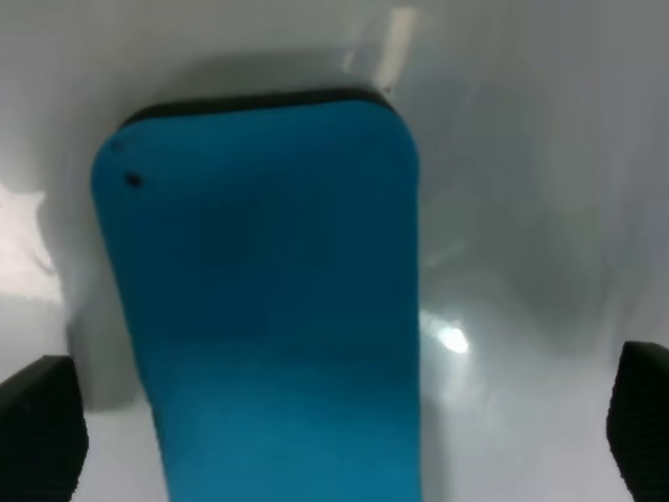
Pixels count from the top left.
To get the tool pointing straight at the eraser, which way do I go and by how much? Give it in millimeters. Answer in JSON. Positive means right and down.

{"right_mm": -17, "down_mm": -25}

